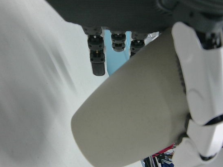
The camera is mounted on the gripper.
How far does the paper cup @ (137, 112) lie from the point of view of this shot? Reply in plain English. I'd say 107 mm.
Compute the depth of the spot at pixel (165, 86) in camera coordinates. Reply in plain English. Maybe 100 mm.
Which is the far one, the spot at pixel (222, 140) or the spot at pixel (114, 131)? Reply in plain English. The spot at pixel (114, 131).
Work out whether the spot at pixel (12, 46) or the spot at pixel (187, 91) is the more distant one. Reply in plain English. The spot at pixel (12, 46), I'd say.
